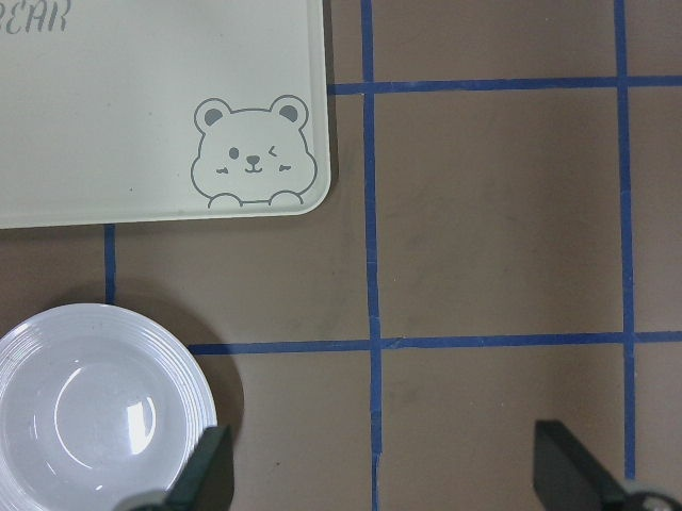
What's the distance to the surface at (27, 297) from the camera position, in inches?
18.3 in

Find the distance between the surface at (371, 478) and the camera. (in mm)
470 mm

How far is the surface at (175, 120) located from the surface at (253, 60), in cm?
9.1 cm

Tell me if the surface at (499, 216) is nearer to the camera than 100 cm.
yes

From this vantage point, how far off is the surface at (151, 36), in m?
0.457 m

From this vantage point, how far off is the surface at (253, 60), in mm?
457 mm

